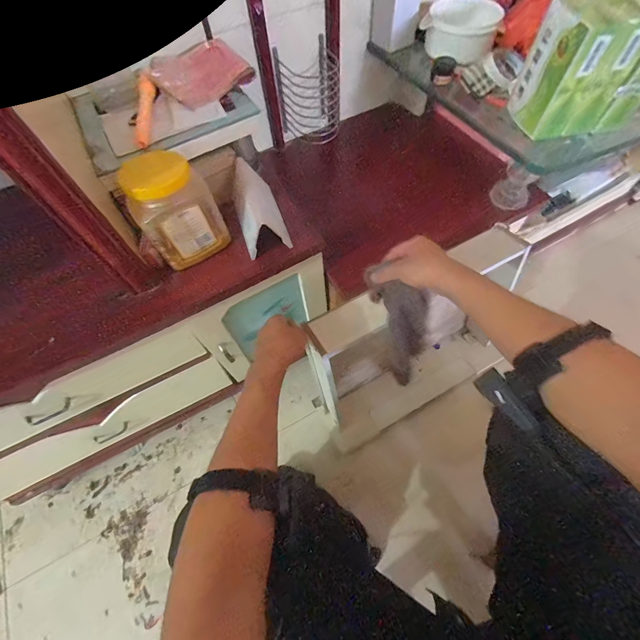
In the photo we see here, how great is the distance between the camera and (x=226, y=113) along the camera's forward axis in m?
0.537

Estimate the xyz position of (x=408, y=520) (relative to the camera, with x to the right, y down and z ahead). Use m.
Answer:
(0.189, 0.428, 0.714)

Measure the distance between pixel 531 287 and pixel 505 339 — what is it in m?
0.912

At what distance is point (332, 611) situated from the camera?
0.382 metres

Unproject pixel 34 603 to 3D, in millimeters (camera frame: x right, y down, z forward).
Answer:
(-590, 585, 689)

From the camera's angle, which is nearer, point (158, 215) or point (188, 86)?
point (158, 215)

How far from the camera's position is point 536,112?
0.562 m

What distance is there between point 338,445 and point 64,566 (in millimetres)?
632

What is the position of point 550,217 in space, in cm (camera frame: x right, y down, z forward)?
(68.9, -30.5, 99.8)

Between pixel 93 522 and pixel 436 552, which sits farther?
pixel 93 522

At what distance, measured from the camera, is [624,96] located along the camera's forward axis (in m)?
0.535

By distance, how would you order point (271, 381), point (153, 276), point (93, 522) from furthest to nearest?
point (93, 522), point (153, 276), point (271, 381)

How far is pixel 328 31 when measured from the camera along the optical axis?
2.284 feet

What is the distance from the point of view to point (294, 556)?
1.342 feet

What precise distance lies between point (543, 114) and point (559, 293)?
738mm

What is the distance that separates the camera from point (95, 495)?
787 millimetres

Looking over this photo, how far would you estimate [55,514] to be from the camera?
76.8 centimetres

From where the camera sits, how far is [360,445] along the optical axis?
2.572 ft

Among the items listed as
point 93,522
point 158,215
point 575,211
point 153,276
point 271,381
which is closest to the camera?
point 271,381

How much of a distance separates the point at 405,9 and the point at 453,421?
93.0 cm

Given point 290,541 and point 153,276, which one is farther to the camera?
point 153,276

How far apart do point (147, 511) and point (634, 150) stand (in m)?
1.607

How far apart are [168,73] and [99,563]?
968 millimetres
